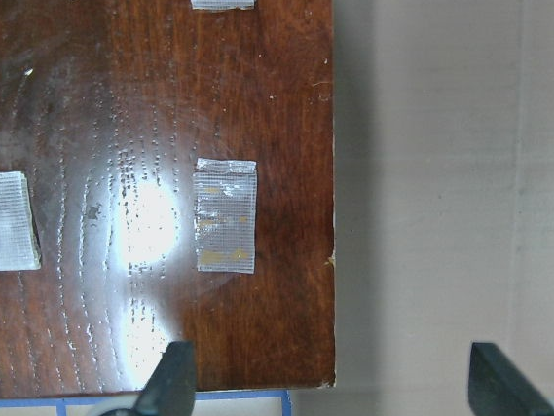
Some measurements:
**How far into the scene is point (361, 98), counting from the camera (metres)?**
0.402 meters

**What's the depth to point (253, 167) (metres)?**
0.233 meters

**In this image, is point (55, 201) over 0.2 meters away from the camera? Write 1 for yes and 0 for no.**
1

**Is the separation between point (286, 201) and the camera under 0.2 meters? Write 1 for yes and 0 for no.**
0

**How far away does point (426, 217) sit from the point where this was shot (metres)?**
0.423 meters

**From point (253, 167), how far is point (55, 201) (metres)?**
0.104 meters

